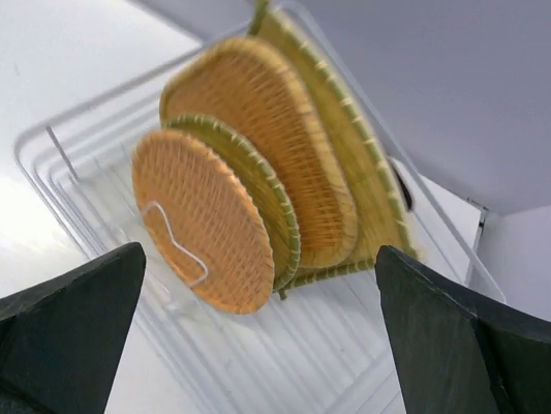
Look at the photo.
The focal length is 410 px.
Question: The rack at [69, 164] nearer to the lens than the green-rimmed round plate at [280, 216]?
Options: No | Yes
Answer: No

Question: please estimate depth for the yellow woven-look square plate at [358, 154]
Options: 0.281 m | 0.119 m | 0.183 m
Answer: 0.281 m

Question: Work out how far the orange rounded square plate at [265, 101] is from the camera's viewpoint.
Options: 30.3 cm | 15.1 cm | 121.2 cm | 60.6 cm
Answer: 30.3 cm

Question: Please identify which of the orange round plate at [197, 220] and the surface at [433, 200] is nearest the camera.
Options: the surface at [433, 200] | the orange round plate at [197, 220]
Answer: the orange round plate at [197, 220]

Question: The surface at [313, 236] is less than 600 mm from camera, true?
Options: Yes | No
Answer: Yes

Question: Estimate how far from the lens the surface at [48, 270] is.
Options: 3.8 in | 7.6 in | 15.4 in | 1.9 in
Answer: 15.4 in

